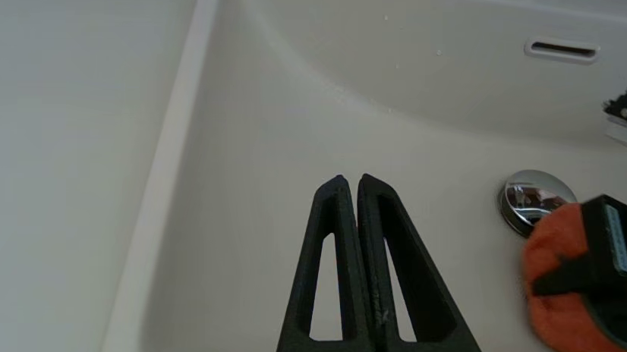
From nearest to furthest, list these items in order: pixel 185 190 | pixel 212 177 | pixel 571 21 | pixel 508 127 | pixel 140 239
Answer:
pixel 140 239 < pixel 185 190 < pixel 212 177 < pixel 571 21 < pixel 508 127

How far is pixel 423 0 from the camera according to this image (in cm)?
42.2

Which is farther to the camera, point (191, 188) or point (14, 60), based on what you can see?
point (14, 60)

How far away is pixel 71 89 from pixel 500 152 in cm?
38.9

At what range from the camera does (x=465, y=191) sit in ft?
1.482

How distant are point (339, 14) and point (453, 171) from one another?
0.575ft

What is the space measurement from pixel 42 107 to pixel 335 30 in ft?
0.805

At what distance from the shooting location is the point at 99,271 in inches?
12.10

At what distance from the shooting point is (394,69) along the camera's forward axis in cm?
45.9

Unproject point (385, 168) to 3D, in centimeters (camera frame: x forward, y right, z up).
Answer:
(45.0, 6.6, 0.6)

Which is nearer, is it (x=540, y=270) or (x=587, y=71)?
(x=540, y=270)

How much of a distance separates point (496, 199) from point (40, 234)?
373mm

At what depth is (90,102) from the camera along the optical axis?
0.384 meters

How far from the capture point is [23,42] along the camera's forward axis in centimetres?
41.0

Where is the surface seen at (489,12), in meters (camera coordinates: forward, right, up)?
(0.426, 0.148, 0.137)

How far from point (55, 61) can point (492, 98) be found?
0.386m

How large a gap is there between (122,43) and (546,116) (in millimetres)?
396

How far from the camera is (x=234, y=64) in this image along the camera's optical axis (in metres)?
0.391

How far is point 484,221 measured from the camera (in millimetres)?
433

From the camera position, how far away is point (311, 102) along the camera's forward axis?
459mm

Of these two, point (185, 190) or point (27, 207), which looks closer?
point (185, 190)

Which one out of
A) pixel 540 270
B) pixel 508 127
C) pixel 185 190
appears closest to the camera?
pixel 185 190

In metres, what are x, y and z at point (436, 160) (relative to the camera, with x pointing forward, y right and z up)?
(0.468, 0.117, 0.014)
